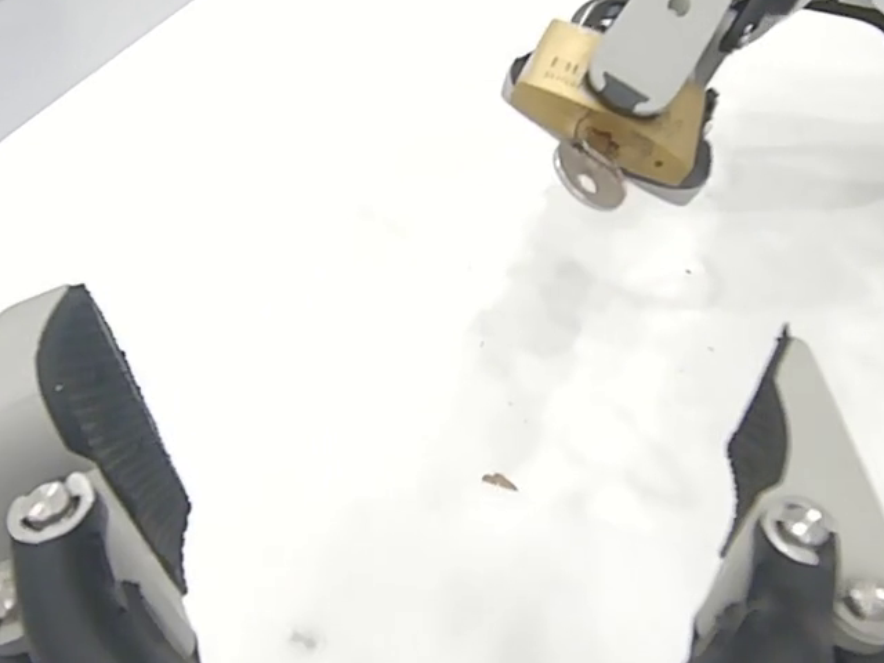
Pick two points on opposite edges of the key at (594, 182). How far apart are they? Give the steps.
Actual size: about 2.0 cm
Edge pixels: (554, 153), (621, 202)
Size in pixels = sqrt((621 - 554)^2 + (202 - 153)^2) = 83 px
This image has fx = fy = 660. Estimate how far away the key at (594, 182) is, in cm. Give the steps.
Distance from the camera = focal length * actual size / size in pixels = 660 * 2.0 / 83 = 15.9 cm
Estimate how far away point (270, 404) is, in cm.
28.2
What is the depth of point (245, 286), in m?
0.329
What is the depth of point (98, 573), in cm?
7.0
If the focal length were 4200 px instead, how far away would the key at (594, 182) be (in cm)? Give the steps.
Distance from the camera = focal length * actual size / size in pixels = 4200 * 2.0 / 83 = 101.2 cm
